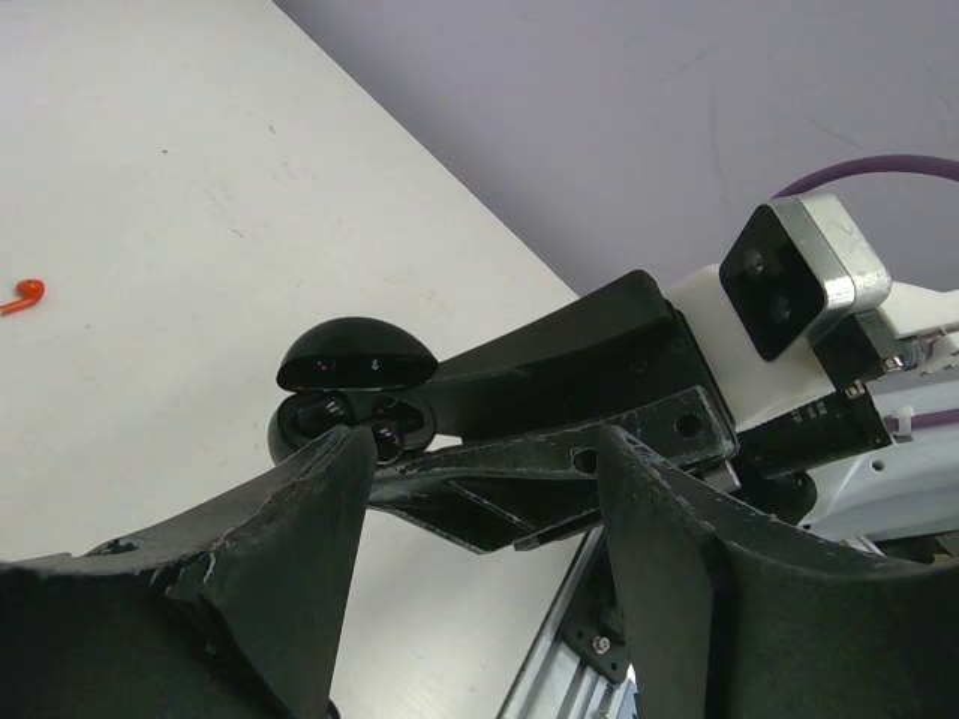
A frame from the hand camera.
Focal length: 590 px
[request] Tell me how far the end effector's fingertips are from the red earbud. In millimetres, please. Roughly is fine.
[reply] 395 mm.
